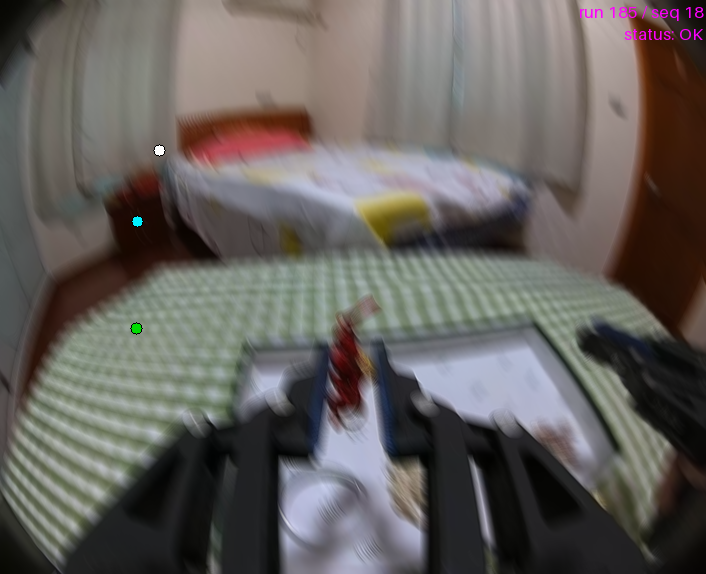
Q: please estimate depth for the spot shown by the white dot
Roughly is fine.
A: About 1528 mm
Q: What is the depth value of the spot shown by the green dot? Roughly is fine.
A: About 298 mm
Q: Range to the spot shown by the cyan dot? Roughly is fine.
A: About 1419 mm
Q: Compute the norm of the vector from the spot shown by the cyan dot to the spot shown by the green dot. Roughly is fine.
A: About 1719 mm
